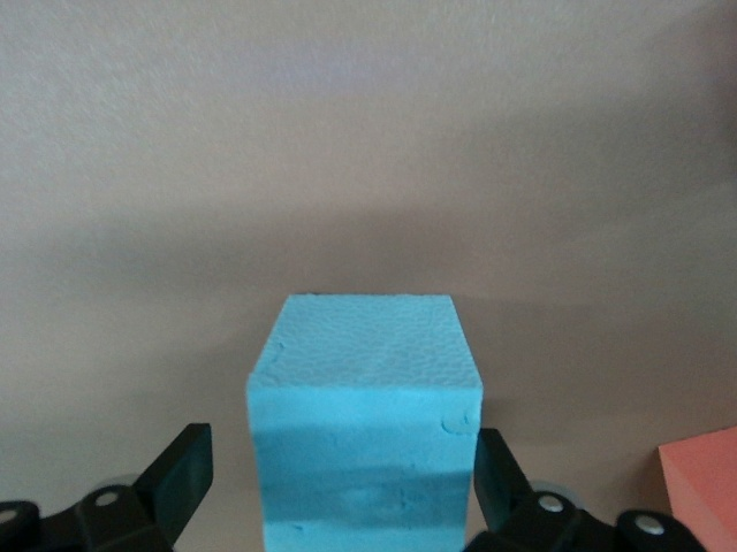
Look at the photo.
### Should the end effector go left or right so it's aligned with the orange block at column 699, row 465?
right

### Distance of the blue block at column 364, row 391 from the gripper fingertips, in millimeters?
68 millimeters

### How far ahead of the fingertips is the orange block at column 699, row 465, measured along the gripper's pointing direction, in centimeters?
0.7 centimeters

